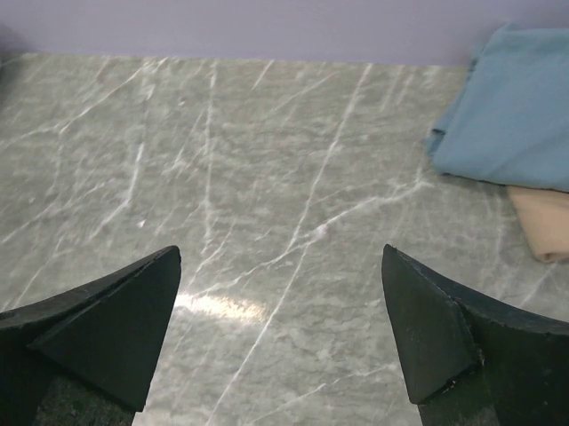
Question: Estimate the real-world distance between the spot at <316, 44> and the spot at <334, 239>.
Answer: roughly 29.1 centimeters

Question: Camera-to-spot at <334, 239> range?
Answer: roughly 41.8 centimeters

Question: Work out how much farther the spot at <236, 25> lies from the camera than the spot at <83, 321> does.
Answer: roughly 41.9 centimeters

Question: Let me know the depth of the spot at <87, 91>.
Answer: roughly 55.7 centimeters

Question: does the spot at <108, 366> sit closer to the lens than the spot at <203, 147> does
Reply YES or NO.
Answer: YES

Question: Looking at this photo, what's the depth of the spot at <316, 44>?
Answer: roughly 50.8 centimeters

